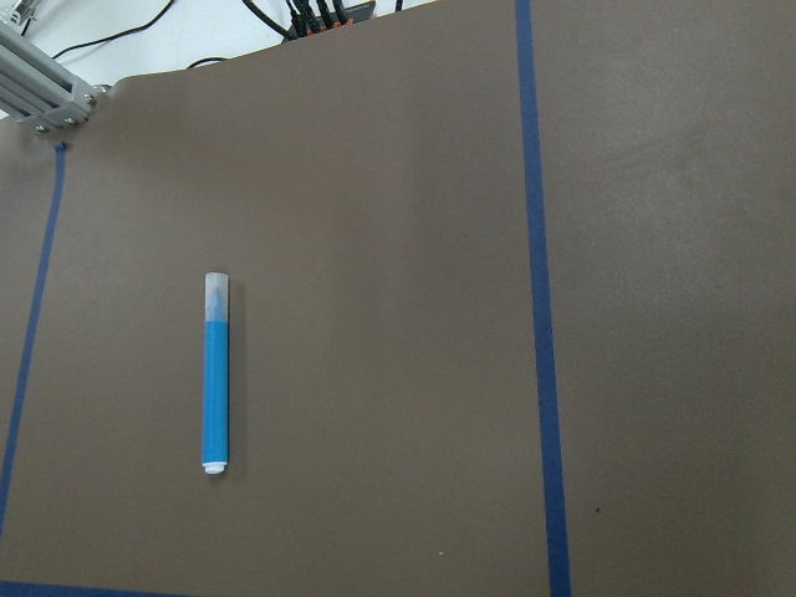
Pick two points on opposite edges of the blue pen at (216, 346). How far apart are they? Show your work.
Physical size ≈ 13.1 cm
Edges: (214, 474), (218, 274)
Apparent size = √((218 − 214)² + (474 − 274)²) = 200 px
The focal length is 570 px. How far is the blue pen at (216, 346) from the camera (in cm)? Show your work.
Distance = focal length × physical size / apparent size = 570 × 13.1 / 200 = 37.3 cm
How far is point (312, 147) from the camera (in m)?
0.401
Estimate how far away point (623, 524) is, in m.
0.277
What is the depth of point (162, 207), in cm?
43.1
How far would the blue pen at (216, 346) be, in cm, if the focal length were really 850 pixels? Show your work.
Distance = focal length × physical size / apparent size = 850 × 13.1 / 200 = 55.7 cm
